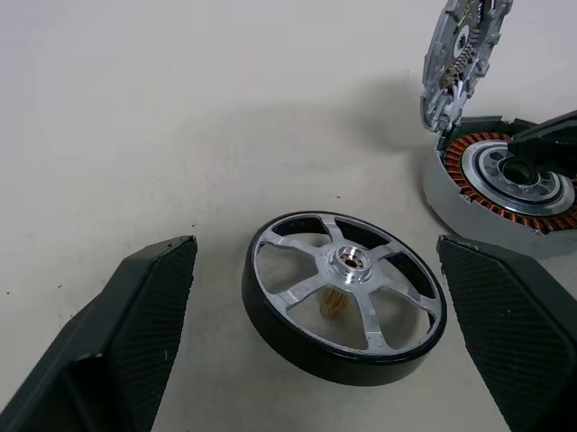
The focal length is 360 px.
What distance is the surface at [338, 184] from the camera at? 0.211 m
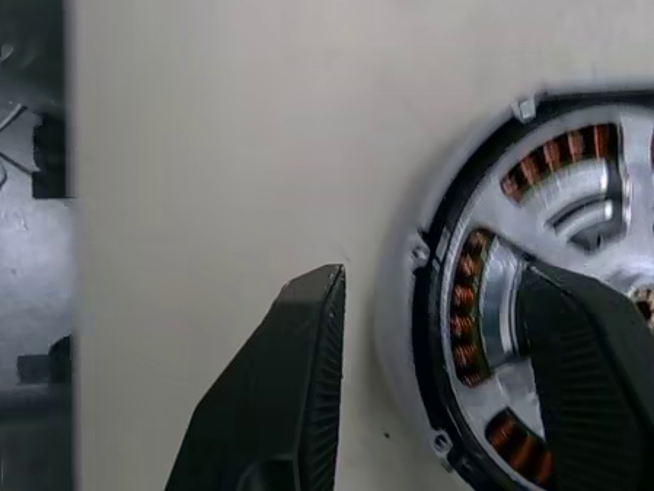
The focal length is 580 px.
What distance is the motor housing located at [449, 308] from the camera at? 0.113 m
